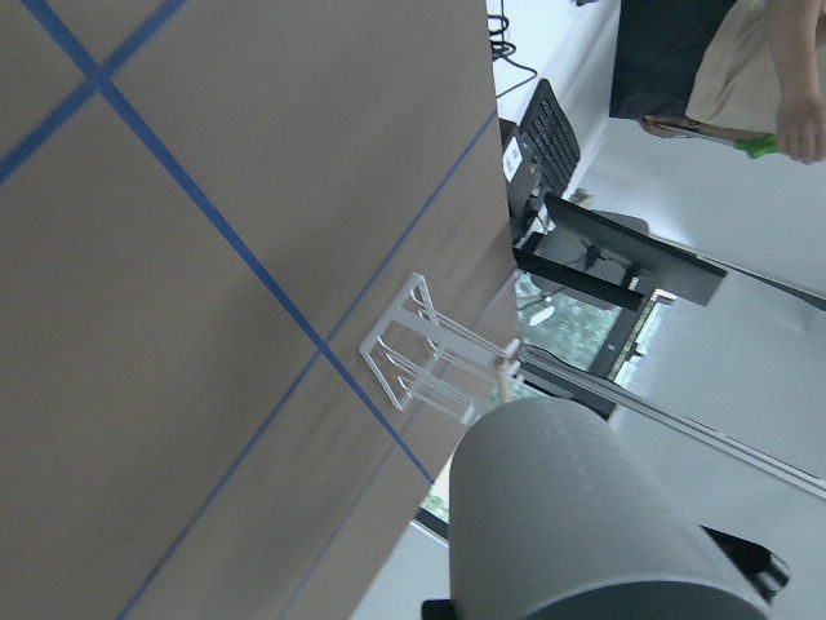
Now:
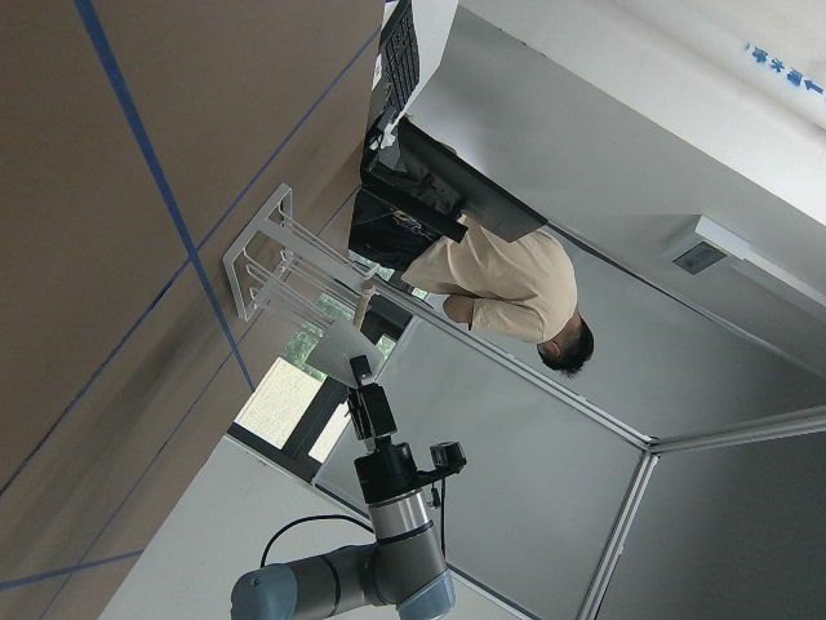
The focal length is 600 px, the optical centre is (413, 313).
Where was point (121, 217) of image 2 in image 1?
[232, 316]
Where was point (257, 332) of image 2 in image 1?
[420, 423]
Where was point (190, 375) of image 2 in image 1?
[348, 466]
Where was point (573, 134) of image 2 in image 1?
[783, 183]
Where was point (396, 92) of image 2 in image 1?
[553, 172]
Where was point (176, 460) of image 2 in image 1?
[352, 553]
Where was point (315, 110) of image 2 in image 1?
[436, 198]
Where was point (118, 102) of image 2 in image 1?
[204, 213]
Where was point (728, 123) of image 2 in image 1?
out of view
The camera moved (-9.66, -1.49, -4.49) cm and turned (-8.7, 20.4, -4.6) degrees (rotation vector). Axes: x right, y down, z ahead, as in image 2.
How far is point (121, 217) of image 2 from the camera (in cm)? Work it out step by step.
Match in image 1: (232, 316)
Lens distortion: small
Without the rotation = (232, 316) rotated by (8.7, -20.4, 4.6) degrees = (-43, 187)
Parallax in x = -43 - 121 = -164 px
Pixels from centre = -43 - 413 = -456 px
Depth = (focal length * move right - pixels from centre * move ahead) / parallax = (600 * (-9.66) - (-456) * (-4.49)) / (-164) = (-5796 - 2047.44) / (-164) = -7843.44 / (-164) = 47.8 cm
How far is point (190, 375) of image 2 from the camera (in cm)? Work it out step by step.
Match in image 1: (348, 466)
Lens distortion: small
Without the rotation = (348, 466) rotated by (8.7, -20.4, 4.6) degrees = (108, 367)
Parallax in x = 108 - 190 = -82 px
Pixels from centre = 108 - 413 = -305 px
Depth = (focal length * move right - pixels from centre * move ahead) / parallax = (600 * (-9.66) - (-305) * (-4.49)) / (-82) = (-5796 - 1369.45) / (-82) = -7165.45 / (-82) = 87.4 cm
